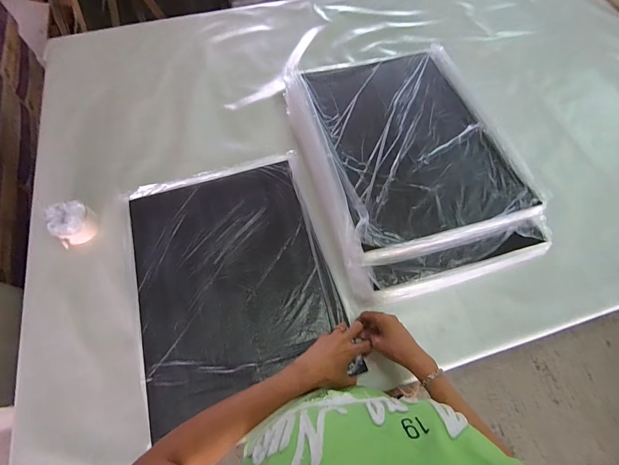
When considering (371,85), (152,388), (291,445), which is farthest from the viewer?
(371,85)

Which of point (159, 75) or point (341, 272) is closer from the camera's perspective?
point (341, 272)

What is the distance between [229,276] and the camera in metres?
0.659

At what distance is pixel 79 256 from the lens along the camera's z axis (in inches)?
26.45

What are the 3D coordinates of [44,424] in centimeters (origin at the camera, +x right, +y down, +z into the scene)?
(-45.3, 32.8, 53.7)

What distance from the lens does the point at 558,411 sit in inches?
56.21

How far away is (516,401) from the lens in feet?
4.725

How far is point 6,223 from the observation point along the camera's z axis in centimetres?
90.8

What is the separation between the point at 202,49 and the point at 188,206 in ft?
2.026

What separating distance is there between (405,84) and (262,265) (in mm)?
589

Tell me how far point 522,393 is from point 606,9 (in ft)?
5.110

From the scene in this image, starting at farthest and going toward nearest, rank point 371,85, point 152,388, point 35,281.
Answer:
point 371,85
point 35,281
point 152,388

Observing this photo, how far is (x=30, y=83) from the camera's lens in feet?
4.608

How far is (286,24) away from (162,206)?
76.3 cm

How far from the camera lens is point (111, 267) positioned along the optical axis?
66.4 centimetres

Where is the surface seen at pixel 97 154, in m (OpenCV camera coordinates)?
(-0.531, -0.196, 0.786)

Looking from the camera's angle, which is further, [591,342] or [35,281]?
[591,342]

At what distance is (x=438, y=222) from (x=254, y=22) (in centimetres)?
96.8

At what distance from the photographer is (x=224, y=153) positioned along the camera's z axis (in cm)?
80.8

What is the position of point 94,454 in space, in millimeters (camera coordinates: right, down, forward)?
(-372, 383, 544)

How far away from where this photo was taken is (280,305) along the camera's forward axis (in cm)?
63.5

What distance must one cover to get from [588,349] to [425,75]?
5.231 ft

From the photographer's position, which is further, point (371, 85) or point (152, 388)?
point (371, 85)
